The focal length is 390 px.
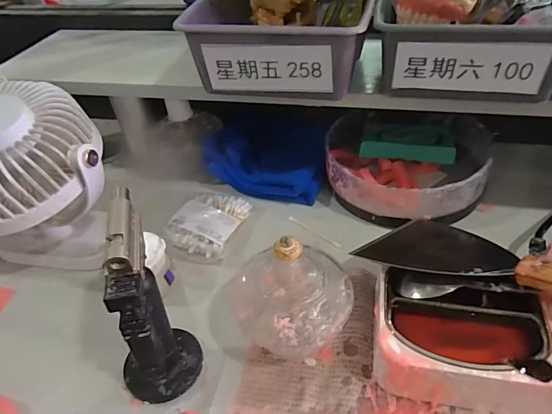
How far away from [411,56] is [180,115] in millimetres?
280

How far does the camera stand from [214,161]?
466 mm

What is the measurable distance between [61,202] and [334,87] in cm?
25.9

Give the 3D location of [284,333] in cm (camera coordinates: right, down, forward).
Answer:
(0.6, 8.9, 27.7)

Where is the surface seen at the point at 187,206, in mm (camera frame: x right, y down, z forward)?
(-97, -1, 435)

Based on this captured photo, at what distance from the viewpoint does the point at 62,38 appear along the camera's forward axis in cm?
53.5

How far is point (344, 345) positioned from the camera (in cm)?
32.2

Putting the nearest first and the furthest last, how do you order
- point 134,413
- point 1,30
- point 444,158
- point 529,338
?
1. point 529,338
2. point 134,413
3. point 444,158
4. point 1,30

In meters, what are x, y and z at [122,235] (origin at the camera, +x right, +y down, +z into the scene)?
(-0.090, 0.017, 0.233)

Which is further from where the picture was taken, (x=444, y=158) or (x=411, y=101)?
(x=444, y=158)

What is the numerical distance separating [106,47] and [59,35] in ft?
0.29

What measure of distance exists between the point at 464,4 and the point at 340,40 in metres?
0.10

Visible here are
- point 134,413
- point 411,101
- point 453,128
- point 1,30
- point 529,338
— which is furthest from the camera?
point 1,30

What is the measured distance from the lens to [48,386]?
0.32 meters

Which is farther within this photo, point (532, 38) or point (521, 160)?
point (521, 160)

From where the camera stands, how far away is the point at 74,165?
1.123 ft

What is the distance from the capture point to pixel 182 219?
0.42 metres

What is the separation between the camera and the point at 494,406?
0.27 m

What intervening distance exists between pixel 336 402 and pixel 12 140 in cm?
32.5

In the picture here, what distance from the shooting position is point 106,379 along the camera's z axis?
1.063 feet

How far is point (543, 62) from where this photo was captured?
29.4 cm

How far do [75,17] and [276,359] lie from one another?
0.53 metres
